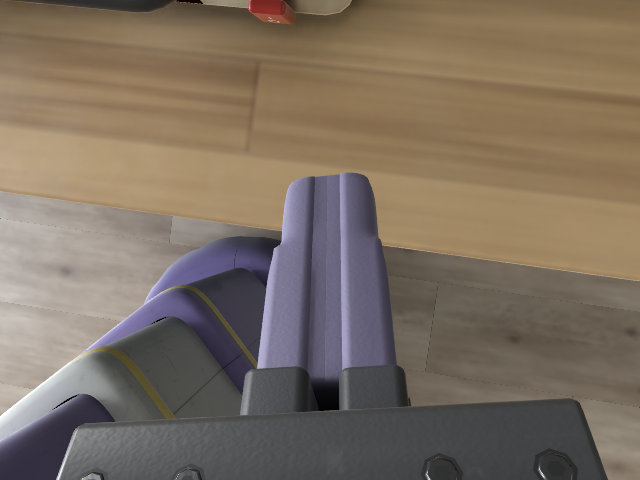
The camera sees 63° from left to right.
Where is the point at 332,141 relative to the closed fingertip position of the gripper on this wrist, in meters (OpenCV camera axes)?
(0.003, -0.039, 0.127)

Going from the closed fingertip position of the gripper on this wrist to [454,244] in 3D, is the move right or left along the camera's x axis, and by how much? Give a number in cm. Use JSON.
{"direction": "right", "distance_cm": 6.2}

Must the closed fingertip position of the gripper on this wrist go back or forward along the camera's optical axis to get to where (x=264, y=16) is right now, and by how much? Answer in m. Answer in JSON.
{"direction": "forward", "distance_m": 0.096}

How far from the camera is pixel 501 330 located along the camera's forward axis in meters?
1.13

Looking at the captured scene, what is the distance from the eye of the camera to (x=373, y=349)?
87mm

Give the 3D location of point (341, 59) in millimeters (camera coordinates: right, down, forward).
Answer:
(10, -88, 254)

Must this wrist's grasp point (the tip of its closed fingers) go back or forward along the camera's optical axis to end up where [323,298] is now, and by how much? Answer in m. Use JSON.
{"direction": "back", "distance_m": 0.033}

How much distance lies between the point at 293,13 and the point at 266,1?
20 millimetres

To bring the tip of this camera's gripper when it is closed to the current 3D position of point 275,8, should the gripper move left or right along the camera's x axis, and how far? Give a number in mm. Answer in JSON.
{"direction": "left", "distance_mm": 21}

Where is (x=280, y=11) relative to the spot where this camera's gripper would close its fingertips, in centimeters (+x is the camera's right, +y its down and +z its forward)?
(-1.9, -8.5, 8.7)

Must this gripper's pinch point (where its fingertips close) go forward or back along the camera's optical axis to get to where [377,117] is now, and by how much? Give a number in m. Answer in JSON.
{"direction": "forward", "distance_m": 0.124}

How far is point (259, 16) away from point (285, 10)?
1.5 cm

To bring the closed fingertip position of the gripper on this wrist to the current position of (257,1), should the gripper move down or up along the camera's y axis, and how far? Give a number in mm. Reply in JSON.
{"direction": "up", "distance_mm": 89}

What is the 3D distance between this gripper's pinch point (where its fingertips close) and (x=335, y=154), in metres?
0.13

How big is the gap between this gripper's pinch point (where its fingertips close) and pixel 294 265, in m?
0.03

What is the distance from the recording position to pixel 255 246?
1.01 metres

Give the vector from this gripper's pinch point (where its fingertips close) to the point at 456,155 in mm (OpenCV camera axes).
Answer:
(62, -31, 120)

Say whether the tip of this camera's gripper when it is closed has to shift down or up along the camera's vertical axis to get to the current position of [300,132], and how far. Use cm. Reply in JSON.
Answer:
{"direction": "up", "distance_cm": 4.3}

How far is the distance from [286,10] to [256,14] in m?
0.01

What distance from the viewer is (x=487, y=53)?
246 millimetres
